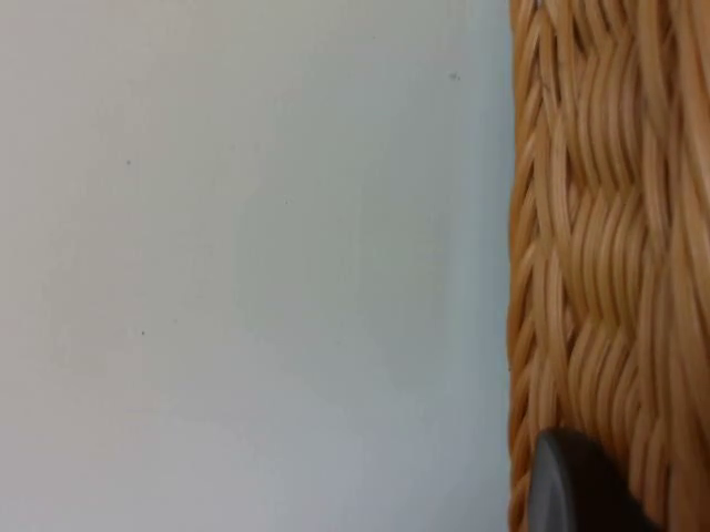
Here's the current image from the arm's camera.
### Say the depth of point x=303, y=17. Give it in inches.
11

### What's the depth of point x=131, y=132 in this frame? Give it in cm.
24

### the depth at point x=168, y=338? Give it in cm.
24

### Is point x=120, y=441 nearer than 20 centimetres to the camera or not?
nope

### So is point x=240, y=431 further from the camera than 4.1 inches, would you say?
yep

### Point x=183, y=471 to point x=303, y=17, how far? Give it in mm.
179

